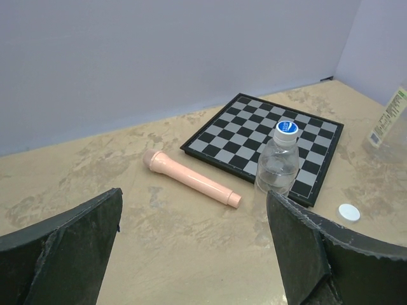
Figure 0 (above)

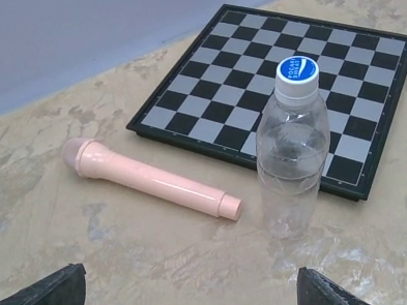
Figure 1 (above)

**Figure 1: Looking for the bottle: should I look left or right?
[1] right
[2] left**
[1]

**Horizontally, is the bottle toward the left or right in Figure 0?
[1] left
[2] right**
[2]

